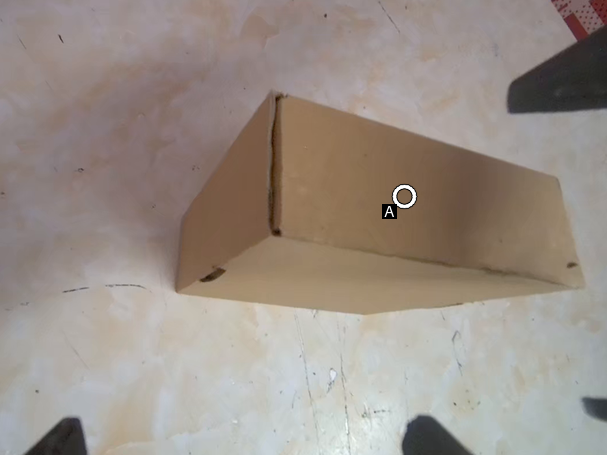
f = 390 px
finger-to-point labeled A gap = 9.8 cm
